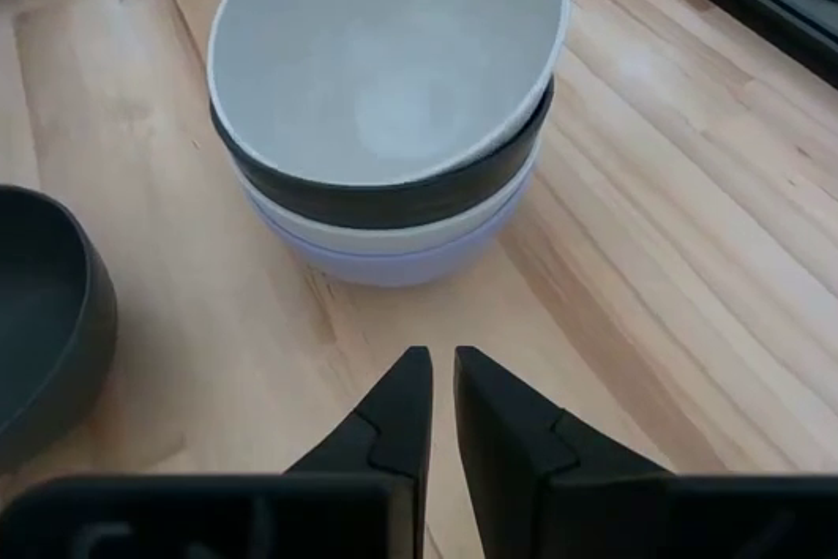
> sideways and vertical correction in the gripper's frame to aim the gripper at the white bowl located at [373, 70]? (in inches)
left: 1.0 in; up: 2.5 in
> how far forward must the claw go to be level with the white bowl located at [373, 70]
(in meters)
0.184 m
